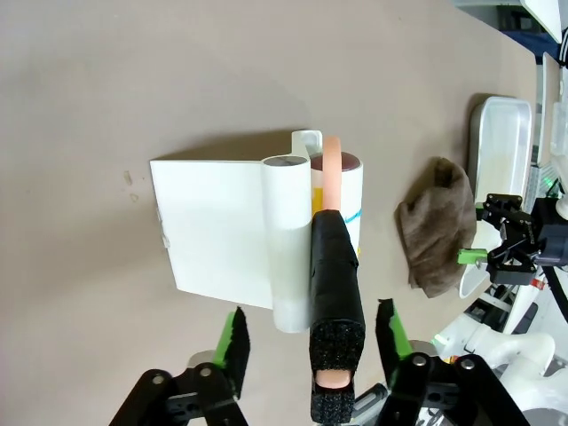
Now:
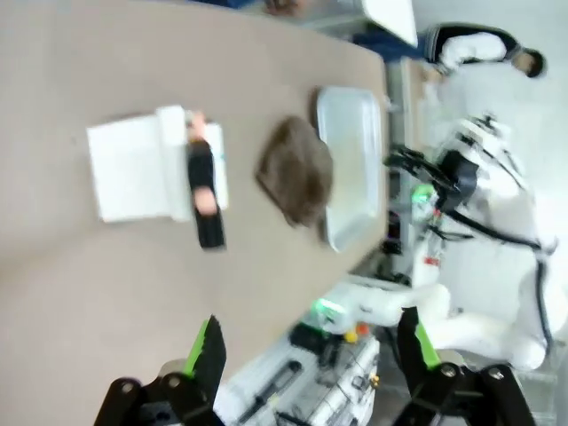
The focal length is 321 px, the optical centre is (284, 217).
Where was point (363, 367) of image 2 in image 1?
hidden
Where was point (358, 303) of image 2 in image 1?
[462, 339]
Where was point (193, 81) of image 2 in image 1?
[327, 79]
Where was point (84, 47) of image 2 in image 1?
[145, 23]
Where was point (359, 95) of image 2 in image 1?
[517, 106]
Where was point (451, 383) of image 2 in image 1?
on the gripper
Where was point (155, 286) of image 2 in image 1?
hidden
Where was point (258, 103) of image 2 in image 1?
[411, 113]
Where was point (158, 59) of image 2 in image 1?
[272, 43]
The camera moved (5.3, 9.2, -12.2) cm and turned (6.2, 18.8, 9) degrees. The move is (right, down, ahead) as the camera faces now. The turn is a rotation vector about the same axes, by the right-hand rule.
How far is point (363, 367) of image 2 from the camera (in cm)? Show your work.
In image 1: hidden, so can't triangulate
Estimated depth ≈ 119.5 cm
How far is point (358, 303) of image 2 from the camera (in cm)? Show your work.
In image 1: (462, 339)
Lens distortion: too large to triangulate
Estimated depth ≈ 94.9 cm
